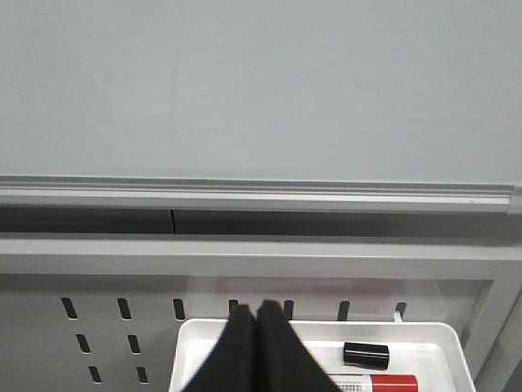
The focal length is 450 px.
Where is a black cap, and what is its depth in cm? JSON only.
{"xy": [359, 354], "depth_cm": 33.6}
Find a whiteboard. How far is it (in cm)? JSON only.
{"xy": [385, 92], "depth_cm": 22.4}
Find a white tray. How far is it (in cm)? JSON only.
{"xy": [425, 349], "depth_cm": 34.4}
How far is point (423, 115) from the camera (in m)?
0.232
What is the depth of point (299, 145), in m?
0.243
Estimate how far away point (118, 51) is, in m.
0.213
